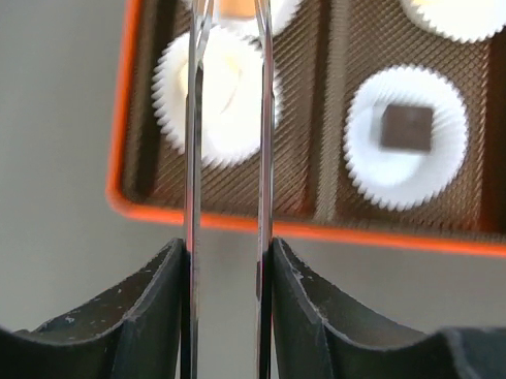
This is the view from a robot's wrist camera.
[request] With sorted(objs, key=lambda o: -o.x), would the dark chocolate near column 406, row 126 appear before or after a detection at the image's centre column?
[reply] before
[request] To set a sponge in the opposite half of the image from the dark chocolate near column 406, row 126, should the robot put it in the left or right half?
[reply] left
